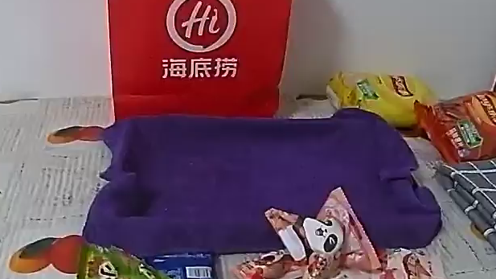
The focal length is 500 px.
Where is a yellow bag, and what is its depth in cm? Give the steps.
Position in the image: (376, 92)
Opposite edges: (331, 78), (415, 105)
Size in the image = sqrt((415 - 331)^2 + (105 - 78)^2) = 88 px
Physical size ≈ 13.3 cm
Depth = focal length * physical size / size in the image = 500 * 13.3 / 88 = 75.6 cm
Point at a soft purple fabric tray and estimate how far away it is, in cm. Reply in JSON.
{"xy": [259, 178], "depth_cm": 56.8}
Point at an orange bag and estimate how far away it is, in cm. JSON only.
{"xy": [472, 125], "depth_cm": 64.2}
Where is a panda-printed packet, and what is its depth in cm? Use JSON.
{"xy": [328, 236], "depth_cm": 39.7}
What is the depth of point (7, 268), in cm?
41.8
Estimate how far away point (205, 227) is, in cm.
44.4
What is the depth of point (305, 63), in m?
0.760
